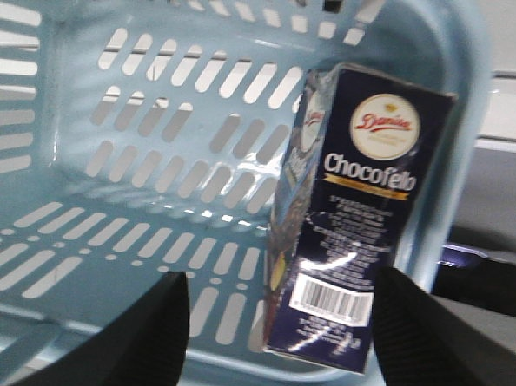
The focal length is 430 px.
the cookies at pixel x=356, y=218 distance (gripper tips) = 65 mm.
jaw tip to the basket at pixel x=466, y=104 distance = 103 mm.
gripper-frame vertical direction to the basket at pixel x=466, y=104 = Up.
